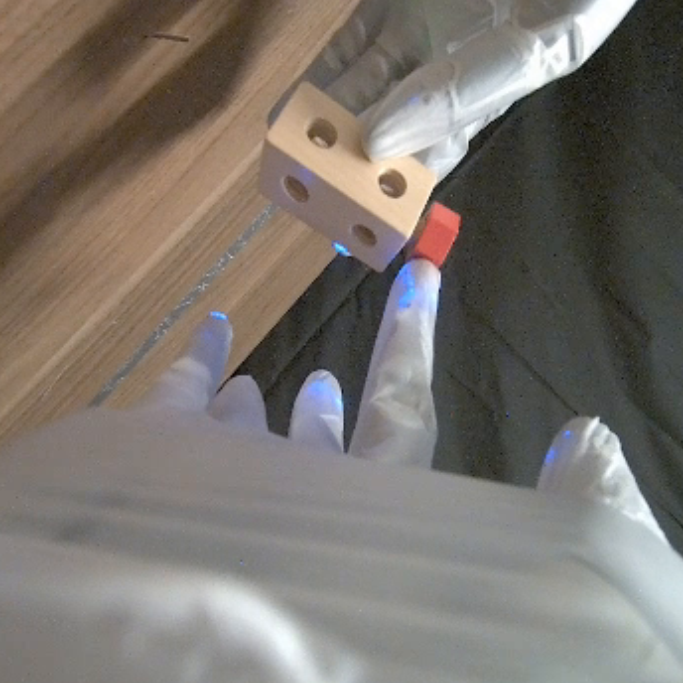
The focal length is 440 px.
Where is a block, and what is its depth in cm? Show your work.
Location: (360, 197)
Endpoints: (271, 128), (413, 229)
Apparent span = sqrt((413 - 271)^2 + (229 - 128)^2) = 174 px
Actual span: about 5.8 cm
Distance = focal length * actual span / apparent span = 440 * 5.8 / 174 = 14.7 cm
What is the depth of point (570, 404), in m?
0.67
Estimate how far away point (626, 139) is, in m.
0.73
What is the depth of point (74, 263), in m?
0.26
